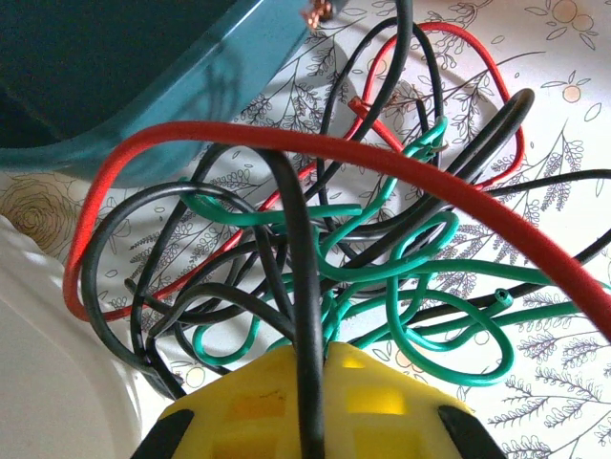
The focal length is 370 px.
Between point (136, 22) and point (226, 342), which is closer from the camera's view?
point (226, 342)

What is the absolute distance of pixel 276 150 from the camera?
0.068 metres

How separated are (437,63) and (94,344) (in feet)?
0.647

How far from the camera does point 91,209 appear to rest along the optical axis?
0.305 feet

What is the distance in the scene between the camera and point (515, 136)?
0.545 feet

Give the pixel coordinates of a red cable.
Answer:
[315,148]

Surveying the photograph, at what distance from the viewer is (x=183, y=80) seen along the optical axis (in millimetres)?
106

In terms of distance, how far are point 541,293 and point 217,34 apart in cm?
15.6

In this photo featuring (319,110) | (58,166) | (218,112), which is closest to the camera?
(58,166)

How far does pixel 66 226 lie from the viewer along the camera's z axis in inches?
6.53

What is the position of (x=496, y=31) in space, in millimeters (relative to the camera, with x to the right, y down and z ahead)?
(89, -94, 174)

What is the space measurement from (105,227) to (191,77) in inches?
1.91

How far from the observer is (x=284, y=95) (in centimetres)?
17.3

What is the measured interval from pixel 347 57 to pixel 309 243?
0.143 m

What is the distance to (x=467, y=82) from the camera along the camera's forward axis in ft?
0.560

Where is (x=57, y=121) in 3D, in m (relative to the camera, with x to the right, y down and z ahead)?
(-0.117, -0.050, 0.172)

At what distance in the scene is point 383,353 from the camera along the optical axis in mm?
152

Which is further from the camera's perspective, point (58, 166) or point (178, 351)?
point (178, 351)
